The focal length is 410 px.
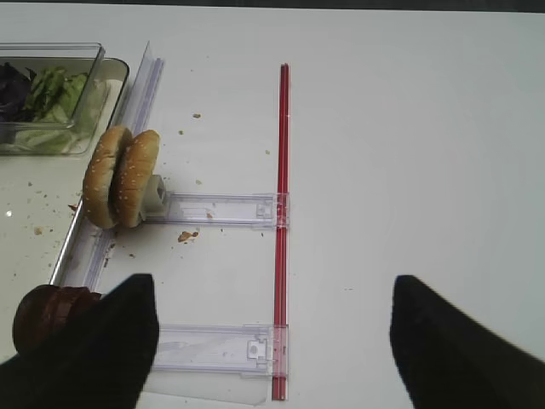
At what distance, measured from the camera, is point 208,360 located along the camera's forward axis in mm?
326

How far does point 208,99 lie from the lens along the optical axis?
1.671 ft

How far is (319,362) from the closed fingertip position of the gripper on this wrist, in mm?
233

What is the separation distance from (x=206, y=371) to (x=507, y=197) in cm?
33.3

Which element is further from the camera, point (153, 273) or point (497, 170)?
point (497, 170)

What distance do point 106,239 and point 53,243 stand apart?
0.047 meters

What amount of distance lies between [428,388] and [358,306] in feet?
0.874

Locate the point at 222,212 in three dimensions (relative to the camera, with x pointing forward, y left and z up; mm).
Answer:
(409, 52, -21)

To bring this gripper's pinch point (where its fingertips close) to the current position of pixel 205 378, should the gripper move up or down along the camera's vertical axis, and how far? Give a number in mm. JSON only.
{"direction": "down", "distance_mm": 109}

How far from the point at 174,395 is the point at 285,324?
0.324 ft

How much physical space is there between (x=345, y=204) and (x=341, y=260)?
0.063 m

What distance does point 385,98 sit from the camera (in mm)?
513

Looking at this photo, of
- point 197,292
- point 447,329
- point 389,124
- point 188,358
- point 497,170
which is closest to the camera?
point 447,329

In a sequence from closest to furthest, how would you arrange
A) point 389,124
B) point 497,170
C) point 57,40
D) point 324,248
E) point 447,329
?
point 447,329 < point 324,248 < point 497,170 < point 389,124 < point 57,40

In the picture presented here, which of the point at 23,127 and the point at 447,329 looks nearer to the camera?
the point at 447,329

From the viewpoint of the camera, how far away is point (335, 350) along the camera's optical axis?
33.2 centimetres

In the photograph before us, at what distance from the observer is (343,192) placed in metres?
0.426

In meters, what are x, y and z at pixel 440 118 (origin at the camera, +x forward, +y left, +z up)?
(0.492, -0.195, 0.087)

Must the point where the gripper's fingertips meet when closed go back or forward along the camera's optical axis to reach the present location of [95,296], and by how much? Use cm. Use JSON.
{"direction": "forward", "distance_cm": 18.1}

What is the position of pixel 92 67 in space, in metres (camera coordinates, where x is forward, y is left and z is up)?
(0.472, 0.206, 0.140)

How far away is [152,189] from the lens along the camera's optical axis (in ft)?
1.209

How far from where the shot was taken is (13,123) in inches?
16.73

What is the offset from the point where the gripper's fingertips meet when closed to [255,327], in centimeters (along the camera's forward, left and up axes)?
(22.2, 1.6, -7.8)

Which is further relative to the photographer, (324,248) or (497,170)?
(497,170)

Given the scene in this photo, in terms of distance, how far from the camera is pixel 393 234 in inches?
15.60

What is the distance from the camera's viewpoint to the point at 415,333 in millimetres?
101

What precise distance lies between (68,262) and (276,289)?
0.616 ft
